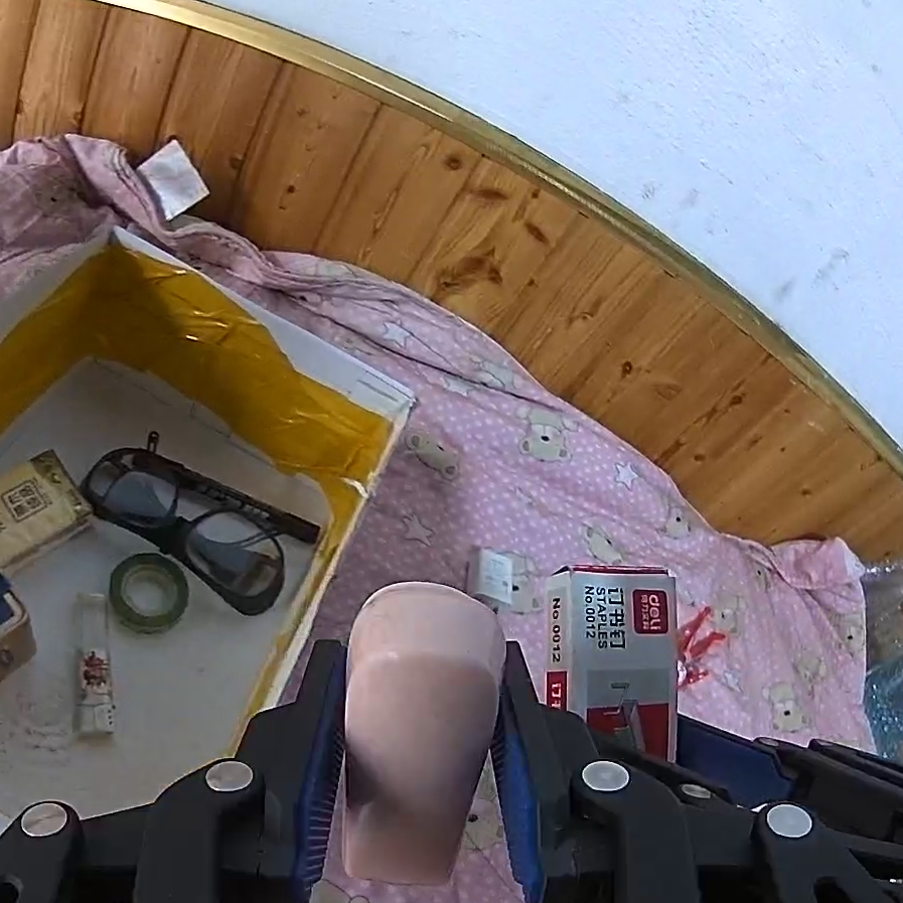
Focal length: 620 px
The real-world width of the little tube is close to 2.3 centimetres.
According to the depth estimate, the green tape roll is 35.0 centimetres from the camera.
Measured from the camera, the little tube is 8.8 centimetres away.
